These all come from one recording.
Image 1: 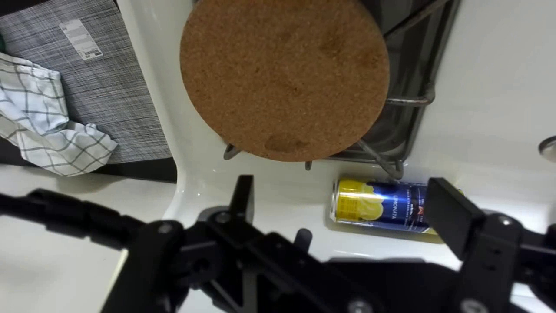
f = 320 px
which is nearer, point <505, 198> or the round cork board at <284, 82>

round cork board at <284, 82>

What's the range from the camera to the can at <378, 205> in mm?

369

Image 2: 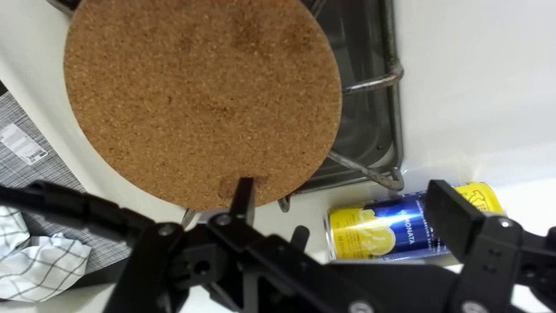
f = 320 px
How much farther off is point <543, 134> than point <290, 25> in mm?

81

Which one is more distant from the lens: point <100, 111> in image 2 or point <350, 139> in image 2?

point <350, 139> in image 2

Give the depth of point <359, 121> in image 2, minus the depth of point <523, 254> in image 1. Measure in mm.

165

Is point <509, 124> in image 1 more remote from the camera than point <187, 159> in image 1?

no

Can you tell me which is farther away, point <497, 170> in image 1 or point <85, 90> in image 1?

point <85, 90> in image 1

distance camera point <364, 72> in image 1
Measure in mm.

262

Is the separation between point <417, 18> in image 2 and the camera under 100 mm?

no

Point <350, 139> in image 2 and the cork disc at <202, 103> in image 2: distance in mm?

135

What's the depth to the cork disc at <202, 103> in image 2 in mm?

218

